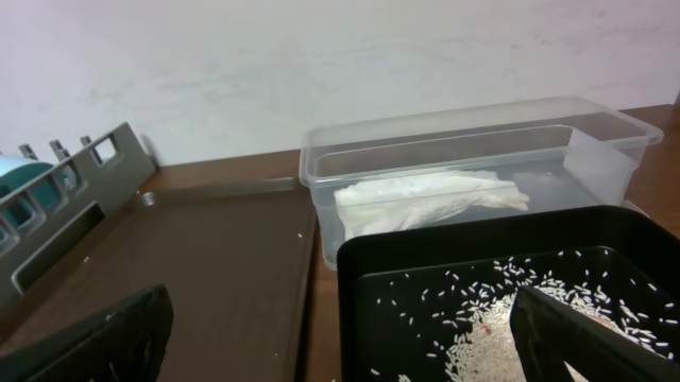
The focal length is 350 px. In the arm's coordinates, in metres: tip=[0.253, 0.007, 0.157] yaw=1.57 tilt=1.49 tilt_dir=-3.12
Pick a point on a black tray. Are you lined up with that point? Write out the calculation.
Black tray: at (596, 231)
Going straight down, the gripper lands: below the picture
Error right in the picture ≈ 0.219 m
Error up in the picture ≈ 0.198 m
Picture right, in the arm's axes = (cos(yaw), sin(yaw)) = (cos(1.57), sin(1.57)) = (0.001, 1.000)
Picture up, in the arm's axes = (-sin(yaw), cos(yaw)) = (-1.000, 0.001)
Move = error right × picture right + error up × picture up = 0.219 × (0.001, 1.000) + 0.198 × (-1.000, 0.001) = (-0.198, 0.219) m
New position = tip + move = (0.253, 0.007) + (-0.198, 0.219) = (0.055, 0.226) m
Distance to move = √((-0.198)² + 0.219²) = 0.295 m
Lined up (within 0.02 m)? 0.295 ≥ 0.02, so no
